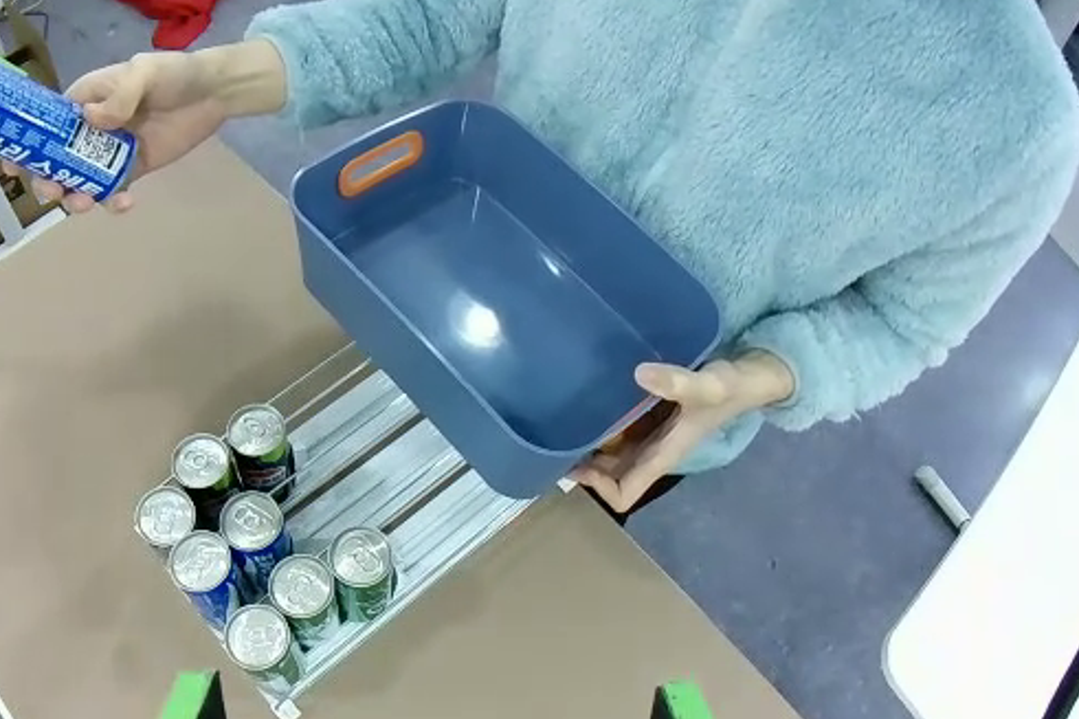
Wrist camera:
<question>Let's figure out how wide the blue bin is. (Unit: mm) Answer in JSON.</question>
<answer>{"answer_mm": 297}</answer>
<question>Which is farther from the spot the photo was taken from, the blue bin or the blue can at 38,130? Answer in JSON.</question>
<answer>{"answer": "blue bin"}</answer>
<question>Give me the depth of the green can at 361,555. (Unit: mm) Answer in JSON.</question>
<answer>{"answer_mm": 620}</answer>
